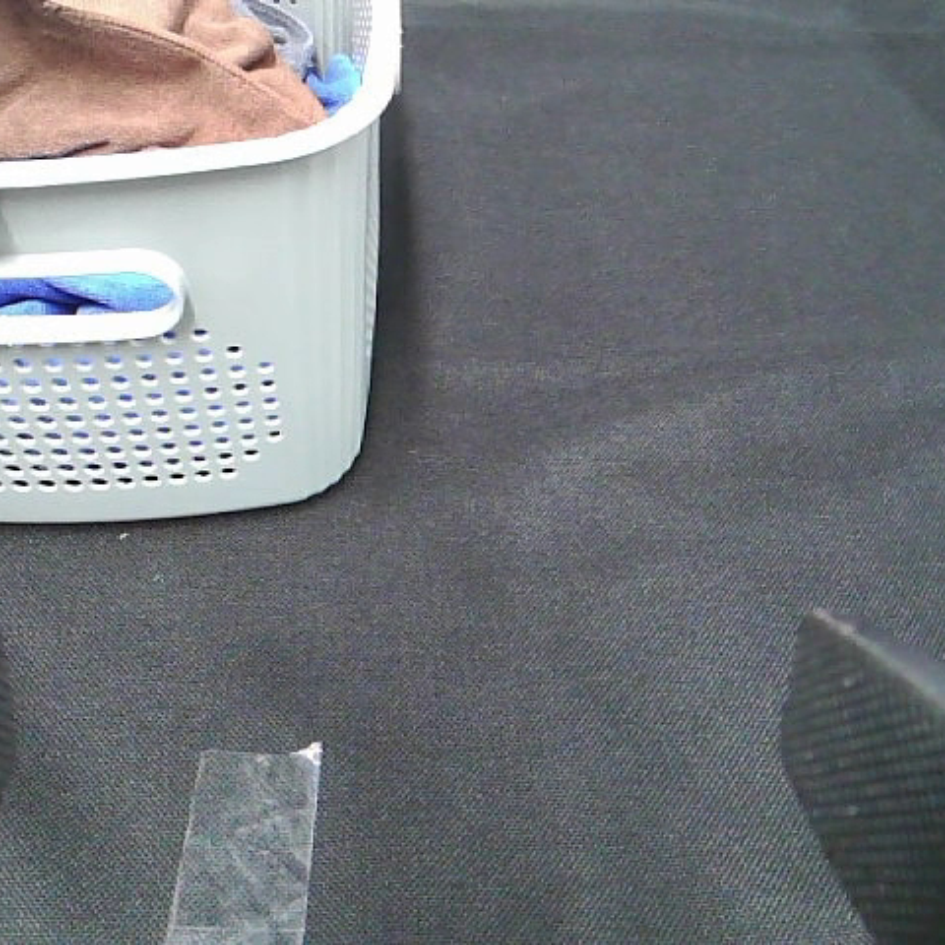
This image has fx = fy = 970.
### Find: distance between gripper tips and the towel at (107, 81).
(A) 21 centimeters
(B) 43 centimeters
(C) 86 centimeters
(B) 43 centimeters

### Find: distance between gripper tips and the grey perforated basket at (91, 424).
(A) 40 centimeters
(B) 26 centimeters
(B) 26 centimeters

